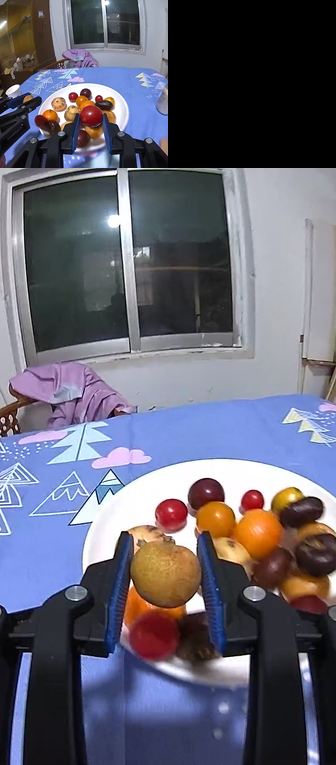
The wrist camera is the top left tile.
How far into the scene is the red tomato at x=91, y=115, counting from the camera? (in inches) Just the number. 4.3
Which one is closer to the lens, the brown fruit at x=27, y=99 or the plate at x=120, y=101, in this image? brown fruit
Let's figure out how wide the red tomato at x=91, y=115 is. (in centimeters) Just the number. 2.8
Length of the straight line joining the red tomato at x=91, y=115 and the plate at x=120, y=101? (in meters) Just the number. 0.190
